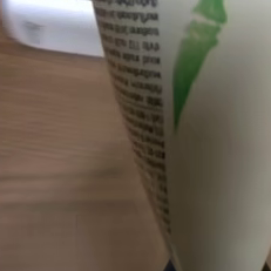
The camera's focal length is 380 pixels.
Which has more distance from the camera: the surface at (187, 144) or the surface at (101, 180)? Format: JSON
Answer:
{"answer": "surface at (101, 180)"}
Which has more distance from the camera: the surface at (104, 117) or the white tube @ (228, 92)? Format: JSON
Answer:
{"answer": "surface at (104, 117)"}
Which has more distance from the camera: the surface at (9, 172) or the surface at (224, 28)? Format: JSON
Answer:
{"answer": "surface at (9, 172)"}
Which has more distance from the camera: the surface at (114, 35) or the surface at (85, 29)? Format: JSON
Answer:
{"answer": "surface at (85, 29)"}
how far is the white tube @ (228, 92) from the surface at (104, 117) in real life
Report lengths in centimeters. Format: JSON
Answer:
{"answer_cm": 30.0}
How much is the distance from the surface at (224, 28) to the surface at (101, 180) (centimeters)? Format: JSON
Answer:
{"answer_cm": 30.0}
